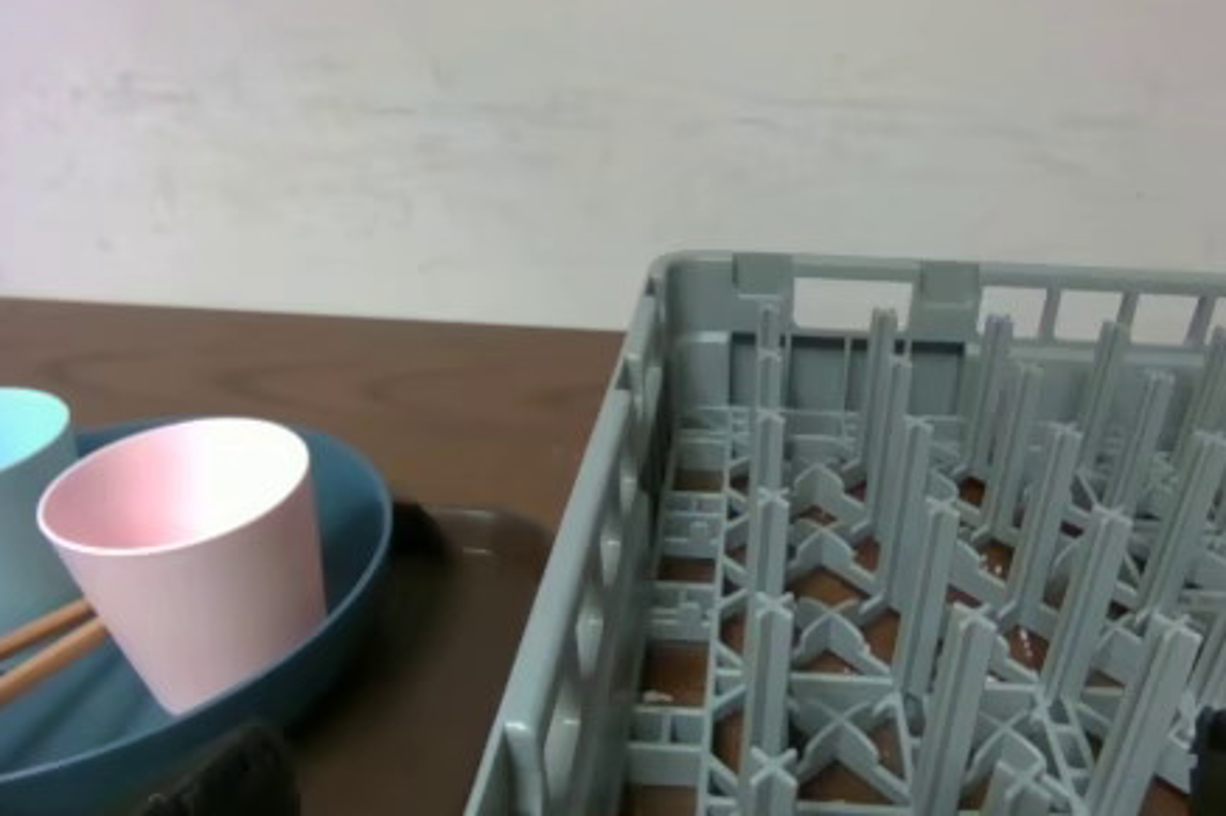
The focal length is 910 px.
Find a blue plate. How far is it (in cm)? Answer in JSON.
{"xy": [68, 764], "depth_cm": 23.7}
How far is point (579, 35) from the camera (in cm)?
52.1
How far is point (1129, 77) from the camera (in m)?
0.508
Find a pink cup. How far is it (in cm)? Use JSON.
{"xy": [237, 536], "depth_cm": 26.1}
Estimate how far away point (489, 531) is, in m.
0.399
